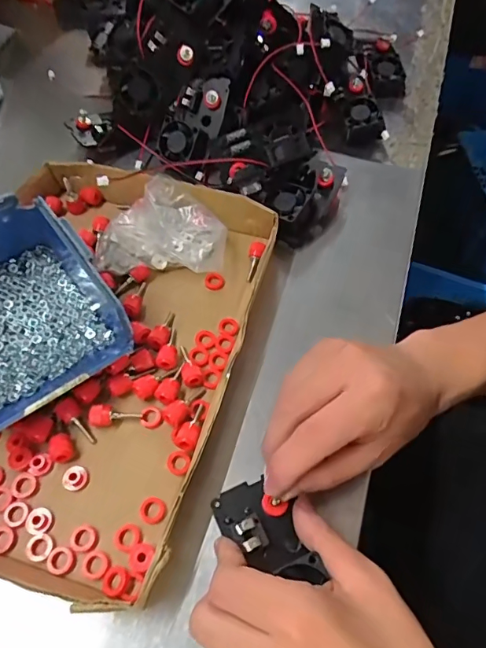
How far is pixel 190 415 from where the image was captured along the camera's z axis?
0.32 m

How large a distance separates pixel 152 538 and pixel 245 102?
1.333 feet

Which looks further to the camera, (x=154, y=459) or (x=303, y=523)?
(x=154, y=459)

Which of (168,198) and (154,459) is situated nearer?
(154,459)

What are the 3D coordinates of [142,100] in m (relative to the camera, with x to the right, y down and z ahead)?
(-0.098, -0.219, 0.443)

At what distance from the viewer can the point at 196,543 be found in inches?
11.87

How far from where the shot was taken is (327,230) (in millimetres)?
434

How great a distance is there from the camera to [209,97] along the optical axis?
43.8cm

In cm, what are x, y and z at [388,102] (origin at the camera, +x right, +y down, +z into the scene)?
(17.7, -27.0, 55.2)

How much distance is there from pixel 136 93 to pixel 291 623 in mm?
450

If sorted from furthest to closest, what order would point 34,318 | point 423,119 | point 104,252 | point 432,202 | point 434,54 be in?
point 432,202
point 434,54
point 423,119
point 104,252
point 34,318

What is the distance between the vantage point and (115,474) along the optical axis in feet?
1.01

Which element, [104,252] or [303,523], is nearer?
[303,523]

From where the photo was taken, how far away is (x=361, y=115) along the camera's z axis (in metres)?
0.49

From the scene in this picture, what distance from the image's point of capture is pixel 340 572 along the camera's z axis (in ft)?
0.76

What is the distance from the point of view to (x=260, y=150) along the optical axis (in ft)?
1.46

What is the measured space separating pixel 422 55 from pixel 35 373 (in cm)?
64.0

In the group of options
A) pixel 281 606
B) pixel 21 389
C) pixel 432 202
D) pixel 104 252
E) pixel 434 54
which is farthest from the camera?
pixel 432 202

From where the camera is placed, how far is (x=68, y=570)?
27.0 cm

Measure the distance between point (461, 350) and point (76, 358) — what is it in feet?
0.89

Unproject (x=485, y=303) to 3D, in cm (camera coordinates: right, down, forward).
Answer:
(55.2, -4.7, 102.8)

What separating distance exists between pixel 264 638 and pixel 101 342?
217 millimetres

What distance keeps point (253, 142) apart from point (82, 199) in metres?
0.17
